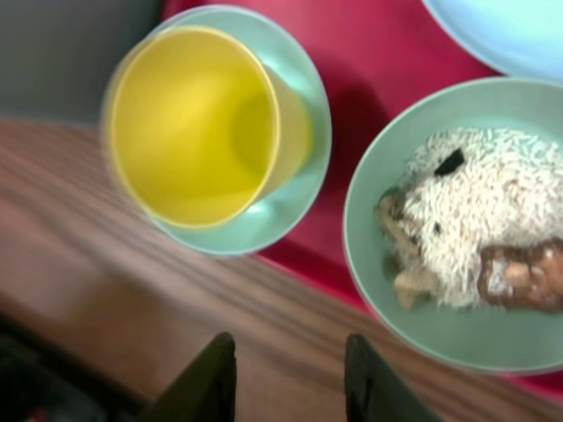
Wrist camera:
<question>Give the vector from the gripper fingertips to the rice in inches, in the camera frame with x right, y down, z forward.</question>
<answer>(4.1, -1.5, 3.6)</answer>
